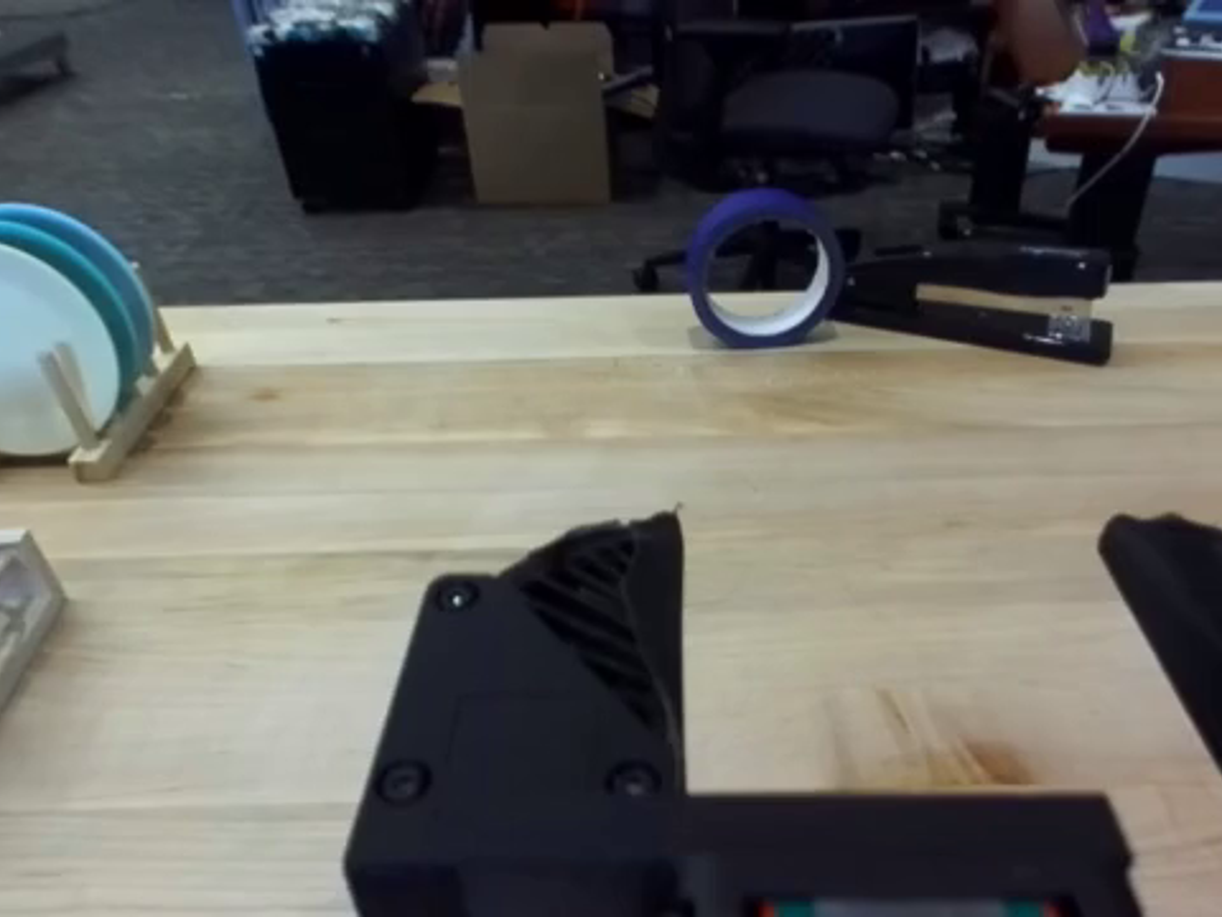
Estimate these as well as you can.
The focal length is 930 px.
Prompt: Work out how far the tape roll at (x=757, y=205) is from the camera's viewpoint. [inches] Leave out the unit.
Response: 21.5

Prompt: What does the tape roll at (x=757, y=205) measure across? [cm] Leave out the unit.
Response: 9.6

